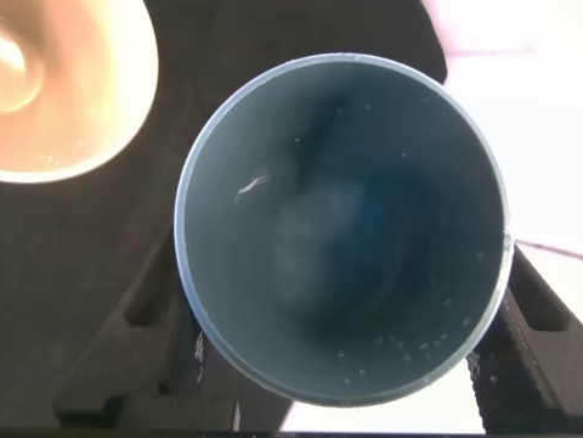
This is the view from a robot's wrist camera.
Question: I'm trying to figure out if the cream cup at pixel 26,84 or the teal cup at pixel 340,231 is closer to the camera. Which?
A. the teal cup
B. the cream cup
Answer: A

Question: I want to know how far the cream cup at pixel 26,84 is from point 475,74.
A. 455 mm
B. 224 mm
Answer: A

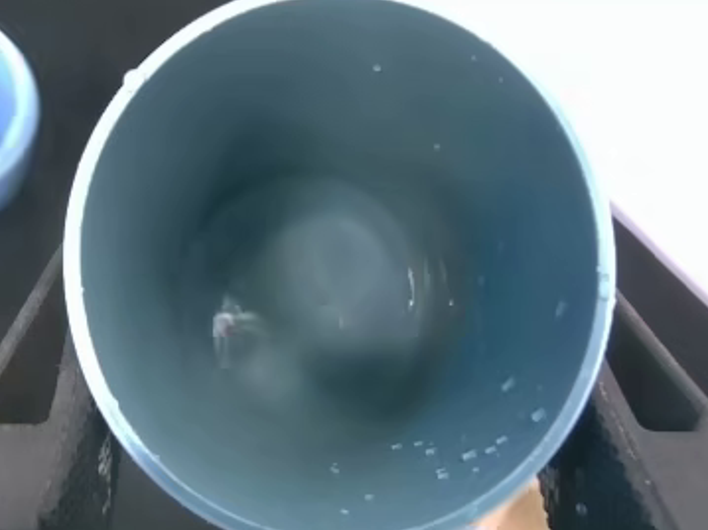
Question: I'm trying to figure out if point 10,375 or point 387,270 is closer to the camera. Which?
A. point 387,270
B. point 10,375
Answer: B

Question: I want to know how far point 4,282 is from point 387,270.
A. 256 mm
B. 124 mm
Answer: A

